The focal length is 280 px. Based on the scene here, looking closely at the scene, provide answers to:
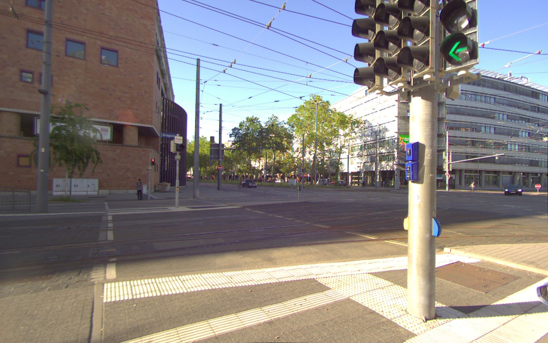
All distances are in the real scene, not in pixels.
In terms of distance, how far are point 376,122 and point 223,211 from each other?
6136cm

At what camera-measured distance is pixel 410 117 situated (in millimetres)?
3071

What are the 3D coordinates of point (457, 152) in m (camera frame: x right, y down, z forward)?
(39.25, -4.30, 60.72)

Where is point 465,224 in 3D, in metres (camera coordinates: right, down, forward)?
(6.33, 1.64, 9.39)

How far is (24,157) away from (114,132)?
10.0 metres

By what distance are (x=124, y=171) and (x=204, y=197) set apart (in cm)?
902

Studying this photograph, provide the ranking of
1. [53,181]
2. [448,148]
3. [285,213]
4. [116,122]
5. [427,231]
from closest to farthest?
[427,231], [285,213], [53,181], [116,122], [448,148]

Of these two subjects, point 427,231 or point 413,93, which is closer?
point 413,93

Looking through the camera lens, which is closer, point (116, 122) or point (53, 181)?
point (53, 181)

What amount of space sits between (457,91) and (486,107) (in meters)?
77.3

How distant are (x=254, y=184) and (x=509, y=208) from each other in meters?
37.6

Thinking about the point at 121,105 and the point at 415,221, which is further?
the point at 121,105

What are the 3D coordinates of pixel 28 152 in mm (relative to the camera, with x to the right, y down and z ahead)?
(-20238, -1634, 22927)

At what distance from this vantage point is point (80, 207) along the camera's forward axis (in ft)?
44.6

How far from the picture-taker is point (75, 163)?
20.9m

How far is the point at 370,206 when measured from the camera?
1552cm

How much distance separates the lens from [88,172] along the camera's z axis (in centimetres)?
2523

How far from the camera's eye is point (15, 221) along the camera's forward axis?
870cm

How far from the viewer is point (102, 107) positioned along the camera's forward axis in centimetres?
2585

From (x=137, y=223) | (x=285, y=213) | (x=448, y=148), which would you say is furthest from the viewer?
(x=448, y=148)

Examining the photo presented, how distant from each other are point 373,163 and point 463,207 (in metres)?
53.5

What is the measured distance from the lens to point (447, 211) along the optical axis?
13076 millimetres

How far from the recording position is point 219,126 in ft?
129
